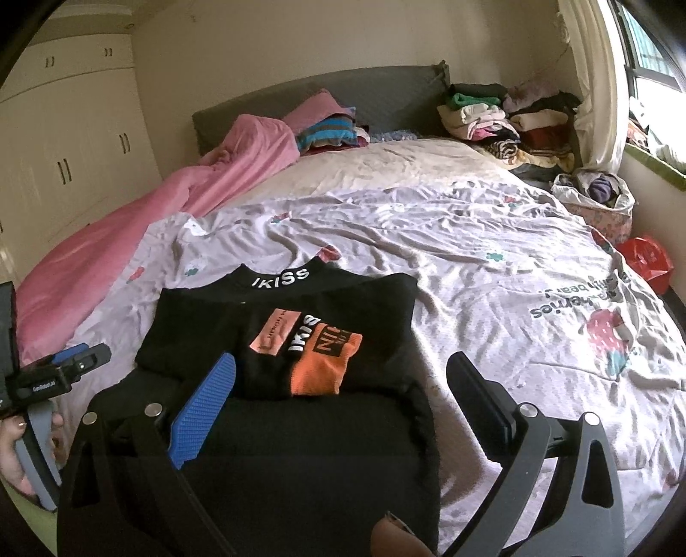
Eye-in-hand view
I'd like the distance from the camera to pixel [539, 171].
Pixel [539, 171] sits 1.167 m from the camera.

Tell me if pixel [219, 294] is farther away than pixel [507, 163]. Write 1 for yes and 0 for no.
0

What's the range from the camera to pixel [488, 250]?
The range from the camera to pixel [488, 250] is 0.400 m.

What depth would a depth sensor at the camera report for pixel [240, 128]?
Measured from the camera, pixel [240, 128] is 1.264 m away.

